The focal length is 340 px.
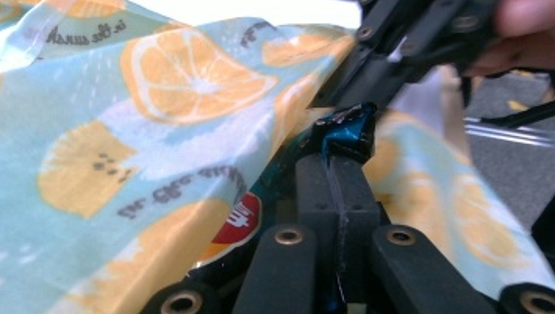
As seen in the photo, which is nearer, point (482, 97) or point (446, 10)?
point (446, 10)

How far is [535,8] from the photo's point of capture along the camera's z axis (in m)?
0.124

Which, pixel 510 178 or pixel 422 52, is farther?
pixel 510 178

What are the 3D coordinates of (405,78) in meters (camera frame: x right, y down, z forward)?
(0.054, -0.033, 0.141)

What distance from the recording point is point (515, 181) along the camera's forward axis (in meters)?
1.040

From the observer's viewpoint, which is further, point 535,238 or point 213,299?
point 535,238

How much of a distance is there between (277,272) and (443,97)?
0.871 feet

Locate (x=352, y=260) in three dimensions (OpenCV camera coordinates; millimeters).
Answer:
(18, 25, 80)

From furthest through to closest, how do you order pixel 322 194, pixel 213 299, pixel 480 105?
1. pixel 480 105
2. pixel 322 194
3. pixel 213 299

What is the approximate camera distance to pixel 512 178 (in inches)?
41.25

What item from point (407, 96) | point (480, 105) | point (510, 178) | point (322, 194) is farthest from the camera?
point (480, 105)

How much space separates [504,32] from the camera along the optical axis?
5.19 inches

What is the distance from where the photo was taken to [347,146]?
11.5 cm

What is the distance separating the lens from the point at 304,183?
9.3cm

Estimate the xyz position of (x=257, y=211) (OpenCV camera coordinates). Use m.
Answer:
(-0.007, 0.019, 0.119)

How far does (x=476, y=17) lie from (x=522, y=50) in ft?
0.305

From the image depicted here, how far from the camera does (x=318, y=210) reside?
0.081 meters

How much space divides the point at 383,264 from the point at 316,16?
12.42 inches

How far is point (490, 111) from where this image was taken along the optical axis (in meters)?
1.220

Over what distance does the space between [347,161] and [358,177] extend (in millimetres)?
15

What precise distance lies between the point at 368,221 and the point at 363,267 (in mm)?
11

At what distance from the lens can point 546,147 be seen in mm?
1129

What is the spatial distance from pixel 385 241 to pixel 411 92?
0.235 m
